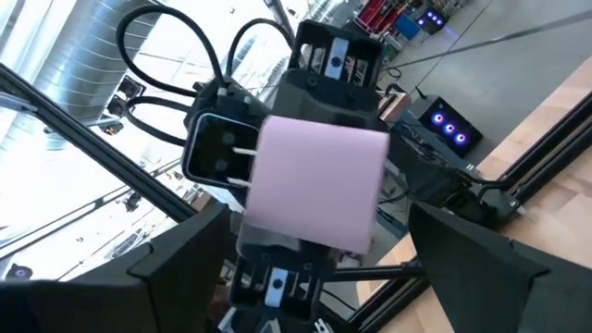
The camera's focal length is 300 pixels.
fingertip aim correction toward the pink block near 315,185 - Left by 0.003 m; up by 0.013 m.
